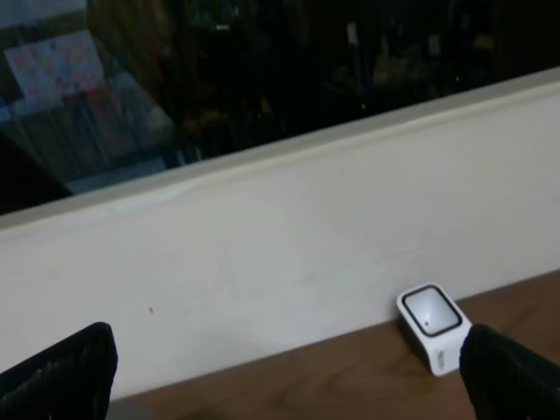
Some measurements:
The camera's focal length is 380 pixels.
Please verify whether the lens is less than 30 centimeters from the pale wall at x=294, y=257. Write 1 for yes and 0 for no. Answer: 0
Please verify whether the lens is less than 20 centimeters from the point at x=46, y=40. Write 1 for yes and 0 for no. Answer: 0
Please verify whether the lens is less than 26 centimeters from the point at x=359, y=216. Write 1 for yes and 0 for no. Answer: 0
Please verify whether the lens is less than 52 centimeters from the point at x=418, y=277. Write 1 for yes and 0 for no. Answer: 0
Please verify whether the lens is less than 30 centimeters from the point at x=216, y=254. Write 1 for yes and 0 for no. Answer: 0
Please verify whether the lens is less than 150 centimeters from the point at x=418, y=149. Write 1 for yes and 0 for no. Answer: 1
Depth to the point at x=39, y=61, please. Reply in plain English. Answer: I'd say 49.1 centimeters.
